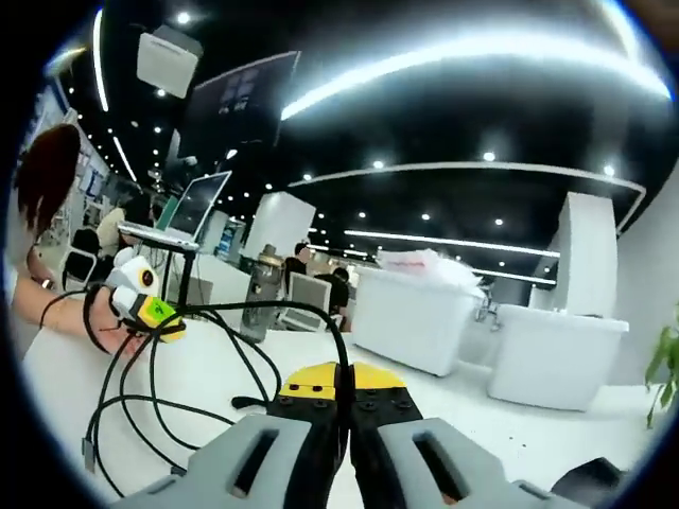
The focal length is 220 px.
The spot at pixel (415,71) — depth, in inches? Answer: 61.3 inches
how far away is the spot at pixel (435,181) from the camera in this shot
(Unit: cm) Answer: 323.1 centimetres
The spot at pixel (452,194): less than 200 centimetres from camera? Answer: nope
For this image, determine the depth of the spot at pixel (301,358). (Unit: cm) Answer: 49.0 centimetres
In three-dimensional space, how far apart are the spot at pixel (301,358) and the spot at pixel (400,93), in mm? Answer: 2525 millimetres
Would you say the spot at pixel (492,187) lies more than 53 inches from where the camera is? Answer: yep
